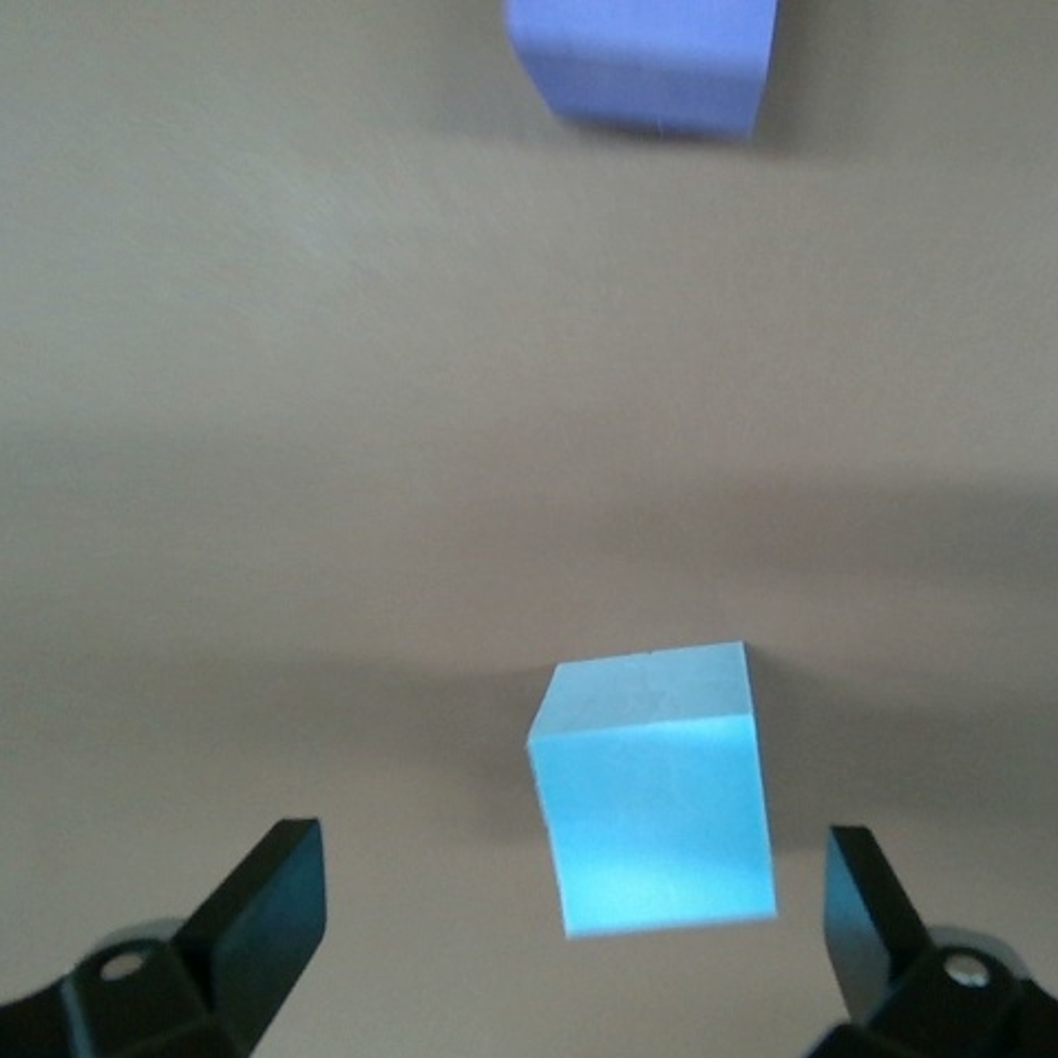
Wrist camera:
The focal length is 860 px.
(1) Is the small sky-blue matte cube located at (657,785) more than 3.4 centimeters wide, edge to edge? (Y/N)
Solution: Y.
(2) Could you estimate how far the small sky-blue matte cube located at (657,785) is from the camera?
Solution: Around 0.223 meters.
